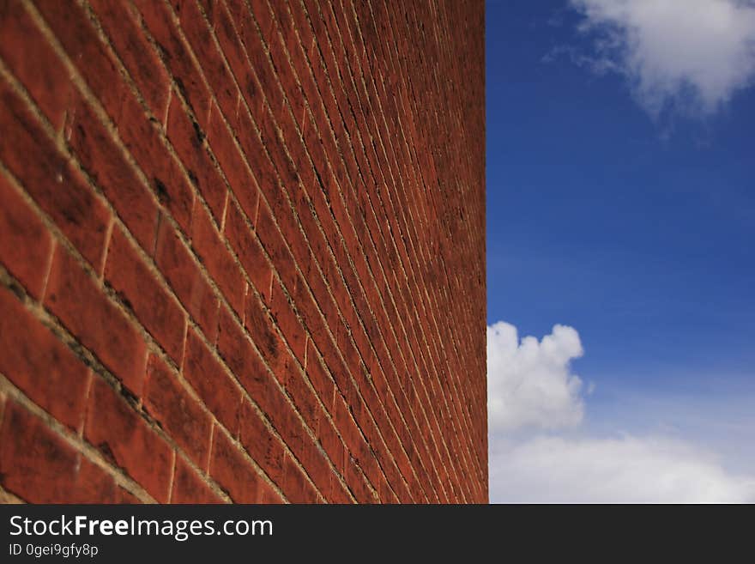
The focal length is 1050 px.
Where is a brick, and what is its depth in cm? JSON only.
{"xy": [111, 172], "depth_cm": 111.3}
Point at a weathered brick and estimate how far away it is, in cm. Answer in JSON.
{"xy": [94, 320], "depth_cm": 106.6}
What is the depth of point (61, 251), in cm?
102.6
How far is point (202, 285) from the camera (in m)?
1.283
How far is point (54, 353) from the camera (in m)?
1.006
